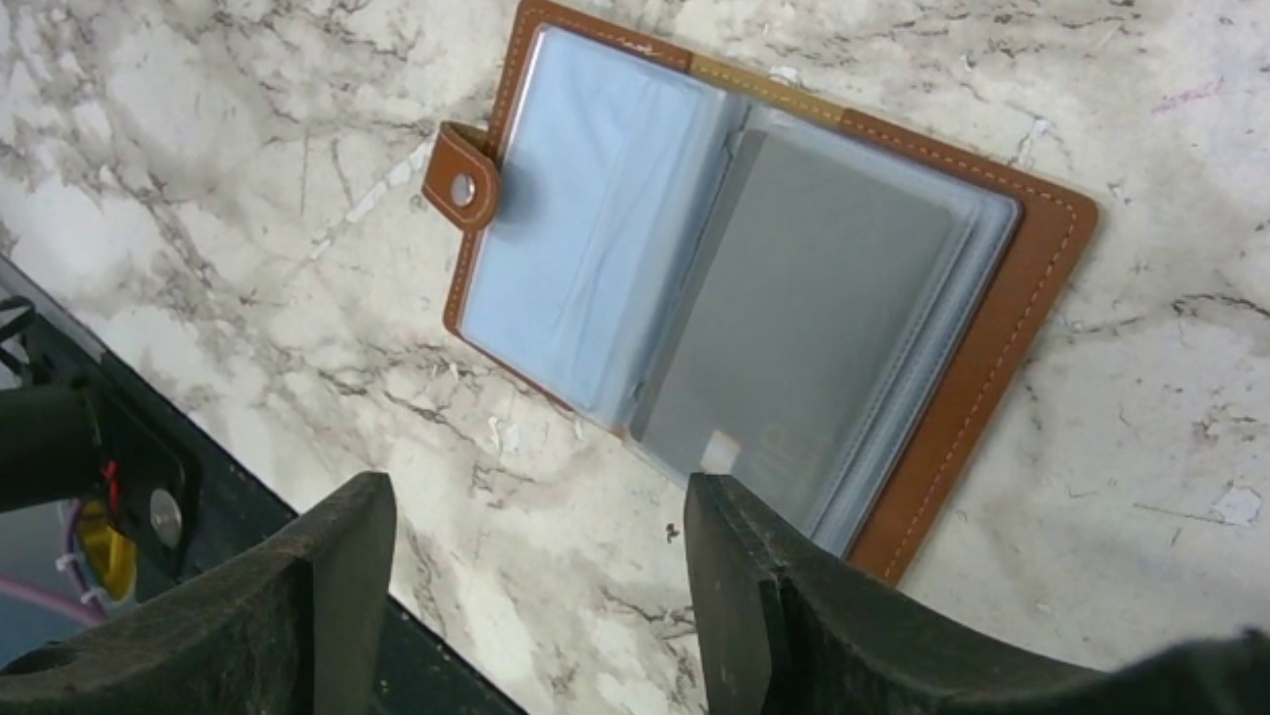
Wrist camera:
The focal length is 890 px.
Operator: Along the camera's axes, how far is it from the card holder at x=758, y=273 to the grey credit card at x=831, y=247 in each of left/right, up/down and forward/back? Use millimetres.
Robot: 14 millimeters right / 4 millimeters up / 12 millimeters back
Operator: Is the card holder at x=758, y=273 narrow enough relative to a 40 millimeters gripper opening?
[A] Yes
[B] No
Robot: B
